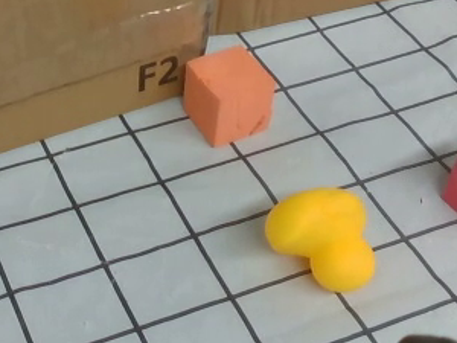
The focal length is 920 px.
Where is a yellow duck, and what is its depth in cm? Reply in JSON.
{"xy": [317, 224], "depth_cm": 42.5}
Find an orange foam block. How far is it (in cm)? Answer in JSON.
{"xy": [230, 89], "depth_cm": 49.4}
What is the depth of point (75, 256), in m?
0.46
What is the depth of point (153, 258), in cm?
45.5
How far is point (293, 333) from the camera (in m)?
0.43
